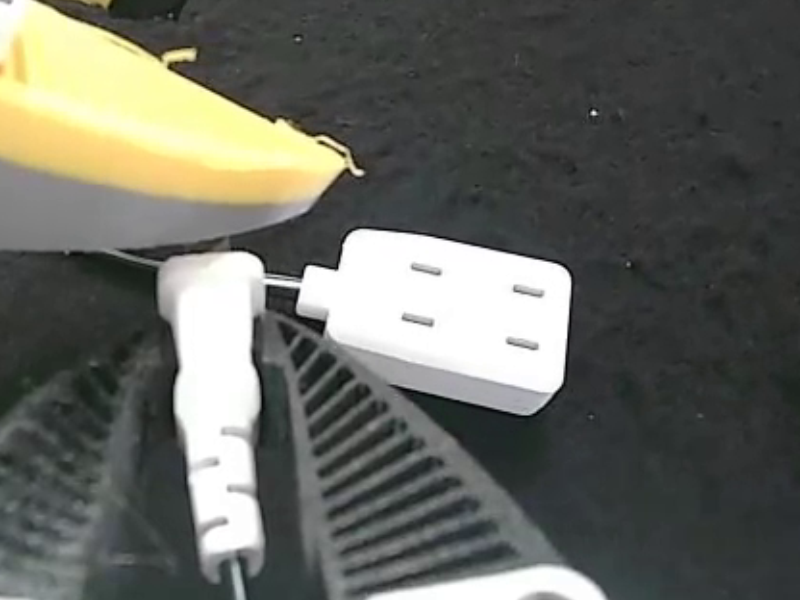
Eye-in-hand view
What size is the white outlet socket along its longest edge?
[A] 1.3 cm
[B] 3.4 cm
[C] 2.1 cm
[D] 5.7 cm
[D] 5.7 cm

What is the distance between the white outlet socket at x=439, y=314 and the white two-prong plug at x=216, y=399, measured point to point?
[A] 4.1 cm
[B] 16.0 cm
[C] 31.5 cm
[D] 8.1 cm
[D] 8.1 cm

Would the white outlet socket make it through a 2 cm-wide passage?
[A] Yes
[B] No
[B] No

